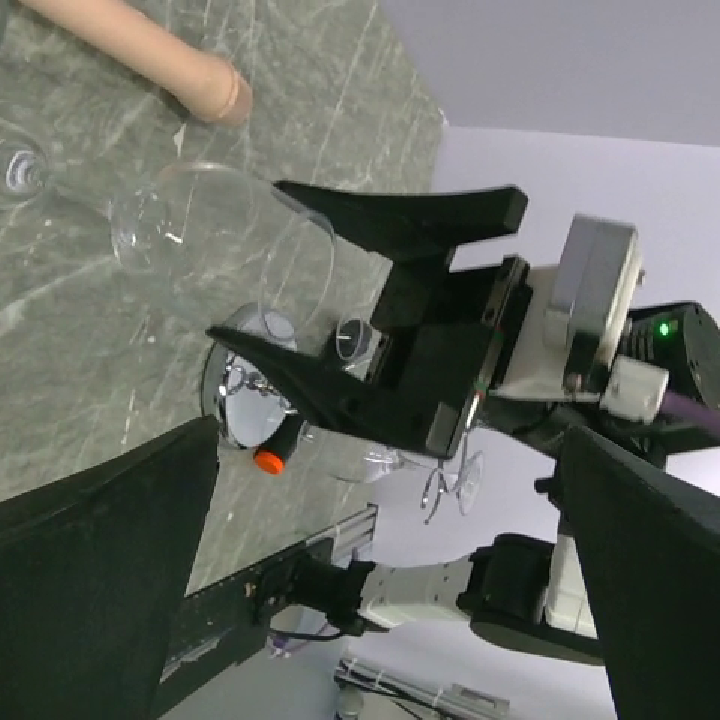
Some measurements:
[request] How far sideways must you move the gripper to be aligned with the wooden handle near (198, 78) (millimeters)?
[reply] 151 left
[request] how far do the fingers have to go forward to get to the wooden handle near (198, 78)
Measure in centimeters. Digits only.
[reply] 34.0
